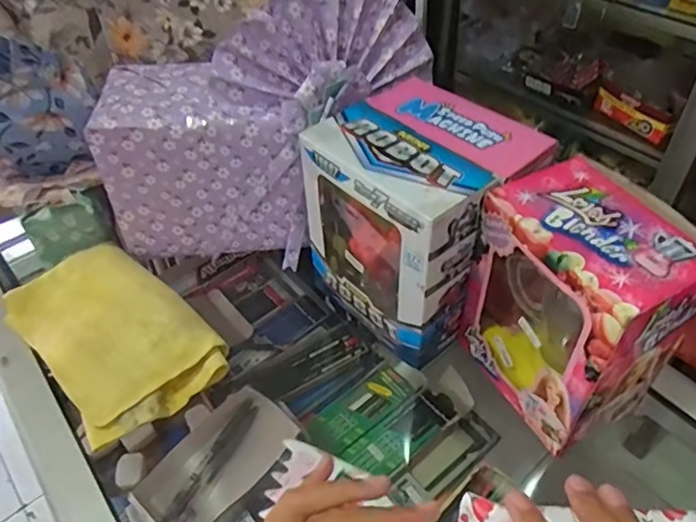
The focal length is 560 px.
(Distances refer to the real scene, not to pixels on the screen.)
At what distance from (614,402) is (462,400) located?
292mm

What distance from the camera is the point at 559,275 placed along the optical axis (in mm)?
287

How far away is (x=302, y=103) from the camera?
378 millimetres

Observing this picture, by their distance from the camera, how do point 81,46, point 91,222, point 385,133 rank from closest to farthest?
point 385,133, point 91,222, point 81,46

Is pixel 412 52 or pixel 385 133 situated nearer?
pixel 385 133

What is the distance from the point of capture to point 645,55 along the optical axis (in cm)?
110.8

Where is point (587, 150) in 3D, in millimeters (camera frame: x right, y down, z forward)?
(545, -251, 1257)

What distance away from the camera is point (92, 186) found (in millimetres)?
460

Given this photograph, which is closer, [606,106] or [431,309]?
[431,309]

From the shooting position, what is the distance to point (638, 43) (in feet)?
3.638

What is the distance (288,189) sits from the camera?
1.465ft

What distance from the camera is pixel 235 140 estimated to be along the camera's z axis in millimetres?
415

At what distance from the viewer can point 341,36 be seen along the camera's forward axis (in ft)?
1.327

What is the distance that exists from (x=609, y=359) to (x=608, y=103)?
88.5cm

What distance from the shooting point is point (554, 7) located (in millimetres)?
1120

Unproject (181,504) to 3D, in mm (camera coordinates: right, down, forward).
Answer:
(-153, 225, 518)

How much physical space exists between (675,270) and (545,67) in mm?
991

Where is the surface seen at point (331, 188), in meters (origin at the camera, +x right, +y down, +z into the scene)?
(-0.011, -0.049, 0.379)

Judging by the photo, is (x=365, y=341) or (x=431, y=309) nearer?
(x=431, y=309)

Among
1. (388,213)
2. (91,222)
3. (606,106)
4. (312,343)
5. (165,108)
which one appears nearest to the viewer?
(388,213)

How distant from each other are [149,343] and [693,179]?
117.6 centimetres

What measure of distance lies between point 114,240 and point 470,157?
0.314 metres

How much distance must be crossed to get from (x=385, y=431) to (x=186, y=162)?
34.3 cm
